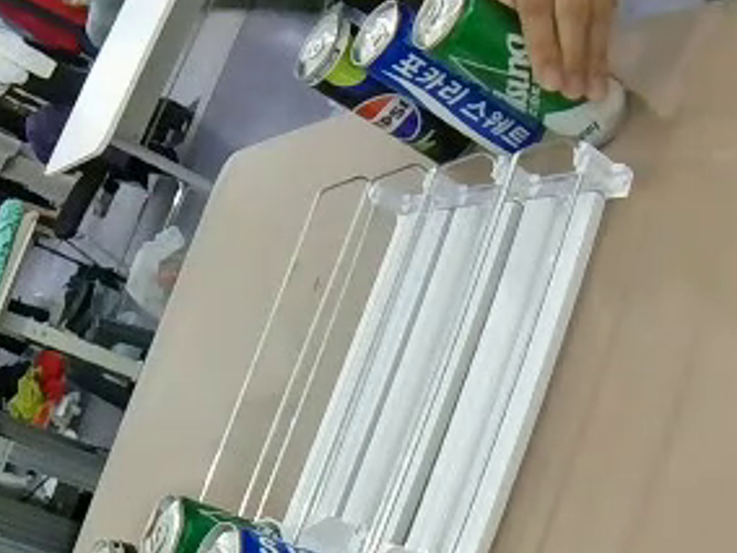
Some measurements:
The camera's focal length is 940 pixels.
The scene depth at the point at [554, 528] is 0.481 m.
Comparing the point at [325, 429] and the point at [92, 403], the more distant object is the point at [92, 403].
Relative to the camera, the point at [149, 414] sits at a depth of 1.033 m.
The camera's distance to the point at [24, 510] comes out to 2.515 m.
